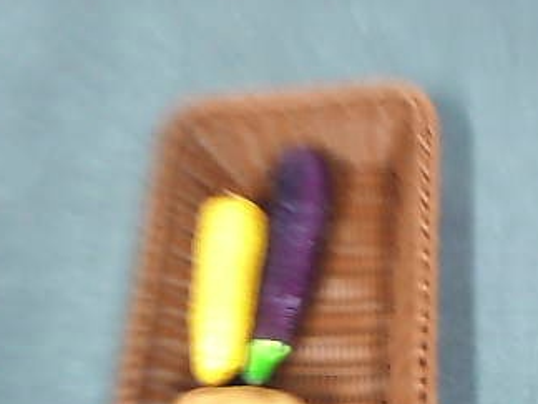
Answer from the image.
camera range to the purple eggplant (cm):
49.8
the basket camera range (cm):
49.3
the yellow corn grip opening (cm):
4.5
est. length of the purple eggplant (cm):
15.8
